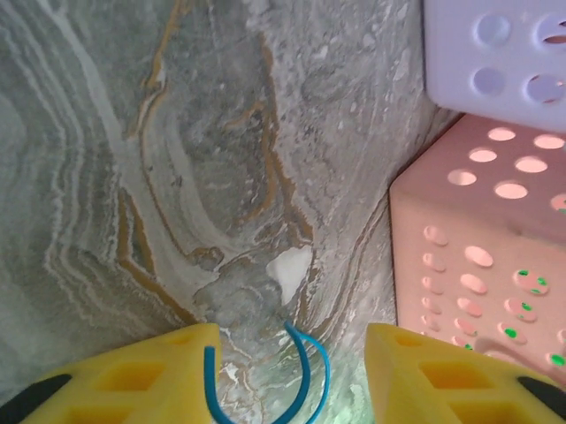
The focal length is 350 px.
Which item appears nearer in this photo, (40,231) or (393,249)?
(40,231)

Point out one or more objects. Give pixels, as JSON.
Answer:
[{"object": "blue cable", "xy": [306, 370]}]

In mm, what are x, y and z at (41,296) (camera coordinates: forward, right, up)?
(63, -45, -15)

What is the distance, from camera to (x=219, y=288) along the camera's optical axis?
0.09m

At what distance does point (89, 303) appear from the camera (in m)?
0.07

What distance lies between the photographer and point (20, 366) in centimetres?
6.5

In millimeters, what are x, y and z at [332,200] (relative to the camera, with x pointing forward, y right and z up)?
(112, 14, 4)

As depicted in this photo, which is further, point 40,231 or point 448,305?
point 448,305

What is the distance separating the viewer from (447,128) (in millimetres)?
150

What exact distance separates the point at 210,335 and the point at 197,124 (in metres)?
0.05

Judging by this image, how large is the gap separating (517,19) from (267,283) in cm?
9.7

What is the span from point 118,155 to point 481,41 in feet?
0.33

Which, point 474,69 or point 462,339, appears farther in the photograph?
point 462,339

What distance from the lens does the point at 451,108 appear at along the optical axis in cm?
11.9

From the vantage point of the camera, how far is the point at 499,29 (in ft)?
0.30

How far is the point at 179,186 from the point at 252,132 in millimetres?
21

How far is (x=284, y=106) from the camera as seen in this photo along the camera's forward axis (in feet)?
0.28

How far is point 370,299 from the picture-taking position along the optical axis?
6.35 inches
